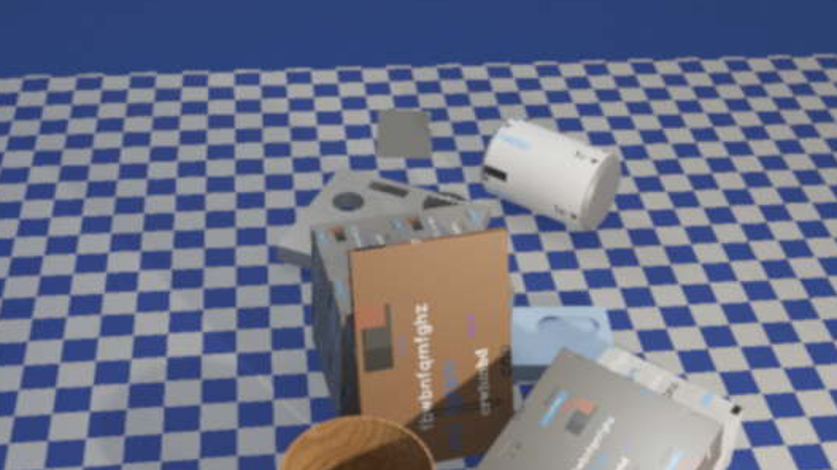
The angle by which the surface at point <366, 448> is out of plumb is 5 degrees.
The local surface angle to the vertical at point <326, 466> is 5 degrees.
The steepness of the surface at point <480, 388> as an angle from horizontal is 70 degrees.
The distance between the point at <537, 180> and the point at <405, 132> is 0.194 metres.
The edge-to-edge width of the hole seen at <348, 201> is 0.029 metres.
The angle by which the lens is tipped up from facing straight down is 52 degrees.
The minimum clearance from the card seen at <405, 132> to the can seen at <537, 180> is 0.075 metres.
